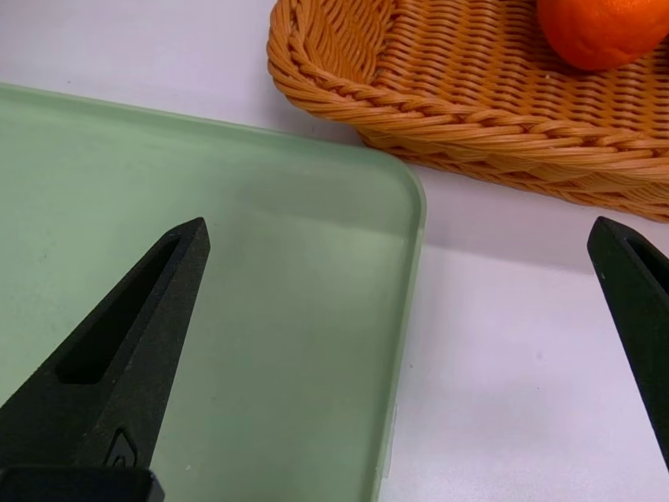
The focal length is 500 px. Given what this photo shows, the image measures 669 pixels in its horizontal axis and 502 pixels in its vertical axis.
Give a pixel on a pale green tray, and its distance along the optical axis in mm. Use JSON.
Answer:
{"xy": [91, 206], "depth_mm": 271}

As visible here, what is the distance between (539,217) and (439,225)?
5.6 centimetres

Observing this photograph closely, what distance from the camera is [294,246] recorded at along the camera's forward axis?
0.26m

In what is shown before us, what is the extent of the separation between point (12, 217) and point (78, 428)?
250mm

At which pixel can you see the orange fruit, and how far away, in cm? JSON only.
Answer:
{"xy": [613, 14], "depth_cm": 22.8}

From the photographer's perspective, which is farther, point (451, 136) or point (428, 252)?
point (428, 252)

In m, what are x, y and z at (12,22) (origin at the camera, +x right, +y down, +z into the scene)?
(-0.206, -0.147, 0.325)

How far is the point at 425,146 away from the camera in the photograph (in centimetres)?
24.4

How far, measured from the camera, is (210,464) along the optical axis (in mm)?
220

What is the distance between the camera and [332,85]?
19.3 centimetres

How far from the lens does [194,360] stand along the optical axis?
0.24 m

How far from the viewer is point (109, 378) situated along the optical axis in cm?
7.3

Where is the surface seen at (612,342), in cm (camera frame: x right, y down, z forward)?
(13.7, 4.5, 23.7)

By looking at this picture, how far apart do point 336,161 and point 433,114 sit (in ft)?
0.31

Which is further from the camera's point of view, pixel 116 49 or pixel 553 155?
pixel 116 49

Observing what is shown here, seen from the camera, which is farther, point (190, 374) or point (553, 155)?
point (190, 374)

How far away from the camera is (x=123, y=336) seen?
0.285 feet

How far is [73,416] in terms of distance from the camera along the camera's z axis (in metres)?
0.07
